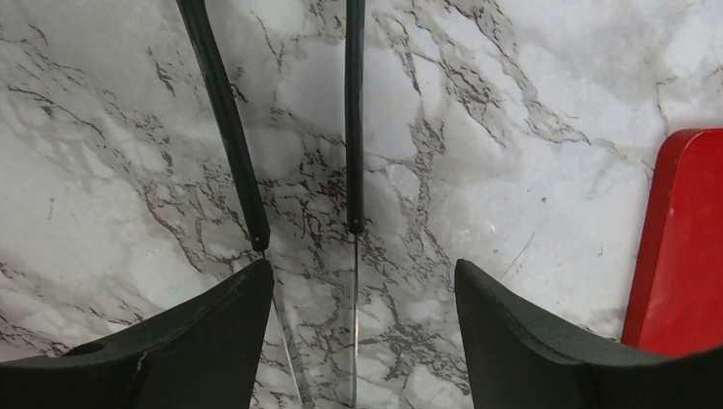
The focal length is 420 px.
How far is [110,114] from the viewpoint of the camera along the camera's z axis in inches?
6.05

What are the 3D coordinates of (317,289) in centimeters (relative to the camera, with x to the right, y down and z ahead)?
(-1.9, 3.6, 18.1)

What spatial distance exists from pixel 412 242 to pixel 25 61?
6.02 inches

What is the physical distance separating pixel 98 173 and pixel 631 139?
0.222 m

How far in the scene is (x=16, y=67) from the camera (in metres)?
0.146

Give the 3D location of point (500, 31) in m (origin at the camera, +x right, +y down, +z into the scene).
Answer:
(0.056, -0.069, 0.167)

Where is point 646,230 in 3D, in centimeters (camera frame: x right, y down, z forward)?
(14.0, 1.3, 19.8)

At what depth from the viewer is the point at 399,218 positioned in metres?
0.179

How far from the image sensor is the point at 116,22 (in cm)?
14.8

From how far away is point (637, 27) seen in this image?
175 mm

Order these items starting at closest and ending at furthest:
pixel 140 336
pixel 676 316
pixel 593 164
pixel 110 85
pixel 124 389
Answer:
pixel 124 389
pixel 140 336
pixel 110 85
pixel 593 164
pixel 676 316

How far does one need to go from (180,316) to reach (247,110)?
0.089 metres

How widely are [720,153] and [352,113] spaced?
0.178 m

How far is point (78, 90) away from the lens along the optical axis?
0.150 meters

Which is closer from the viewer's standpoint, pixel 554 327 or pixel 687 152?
pixel 554 327

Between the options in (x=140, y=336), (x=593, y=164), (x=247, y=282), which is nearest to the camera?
(x=140, y=336)

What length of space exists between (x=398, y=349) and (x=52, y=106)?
0.165 metres

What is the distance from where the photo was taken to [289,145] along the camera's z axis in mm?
165

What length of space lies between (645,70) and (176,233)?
0.209 m

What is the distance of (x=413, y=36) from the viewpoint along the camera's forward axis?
0.163m

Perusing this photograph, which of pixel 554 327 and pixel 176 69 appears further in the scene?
pixel 176 69

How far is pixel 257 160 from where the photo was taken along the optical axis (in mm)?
165

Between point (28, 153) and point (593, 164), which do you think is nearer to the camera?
point (28, 153)
